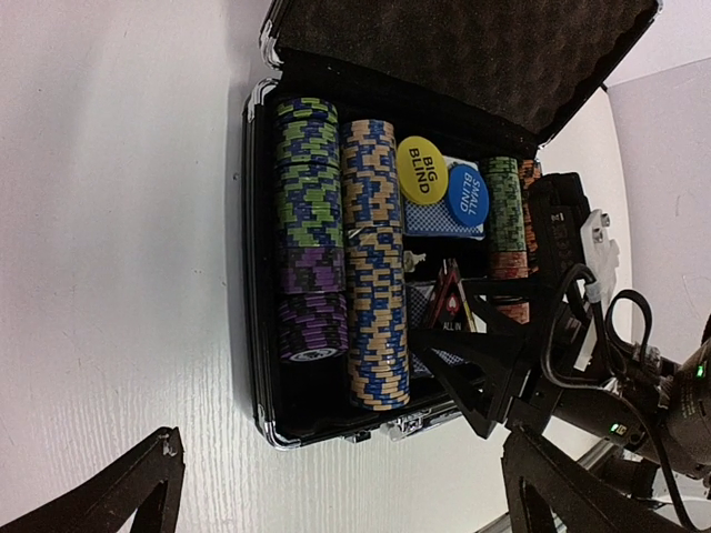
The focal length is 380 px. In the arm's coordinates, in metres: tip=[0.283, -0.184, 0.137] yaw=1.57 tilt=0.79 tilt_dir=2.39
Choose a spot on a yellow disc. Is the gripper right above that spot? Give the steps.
Yellow disc: at (423, 174)
Where the gripper would land: (213, 371)
Error right in the image ≈ 0.130 m
Error up in the image ≈ 0.129 m
Image right, in the arm's axes = (cos(yaw), sin(yaw)) = (cos(1.57), sin(1.57)) = (0.001, 1.000)
Image up, in the arm's axes = (-sin(yaw), cos(yaw)) = (-1.000, 0.001)
Move = error right × image right + error up × image up = 0.130 × (0.001, 1.000) + 0.129 × (-1.000, 0.001) = (-0.129, 0.130) m
Target = tip + move = (0.283, -0.184) + (-0.129, 0.130) = (0.154, -0.054) m
Length of the move = √((-0.129)² + 0.130²) = 0.183 m
Lined up (within 0.02 m)? 0.183 ≥ 0.02, so no
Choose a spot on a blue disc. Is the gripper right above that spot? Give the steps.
Blue disc: at (468, 194)
Where the gripper would land: (213, 371)
Error right in the image ≈ 0.177 m
Error up in the image ≈ 0.122 m
Image right, in the arm's axes = (cos(yaw), sin(yaw)) = (cos(1.57), sin(1.57)) = (0.001, 1.000)
Image up, in the arm's axes = (-sin(yaw), cos(yaw)) = (-1.000, 0.001)
Move = error right × image right + error up × image up = 0.177 × (0.001, 1.000) + 0.122 × (-1.000, 0.001) = (-0.122, 0.177) m
Target = tip + move = (0.283, -0.184) + (-0.122, 0.177) = (0.161, -0.007) m
Length of the move = √((-0.122)² + 0.177²) = 0.215 m
Lined up (within 0.02 m)? 0.215 ≥ 0.02, so no
